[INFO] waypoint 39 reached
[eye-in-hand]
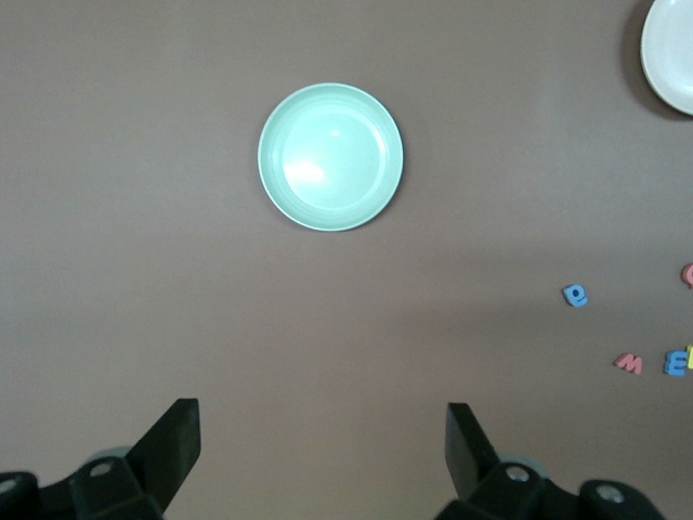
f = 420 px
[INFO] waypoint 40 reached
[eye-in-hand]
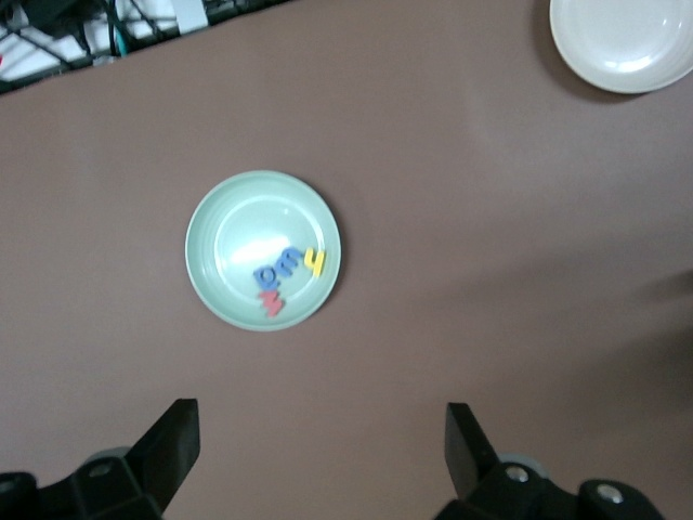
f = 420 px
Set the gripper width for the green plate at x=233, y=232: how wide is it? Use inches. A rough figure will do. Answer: 8 inches
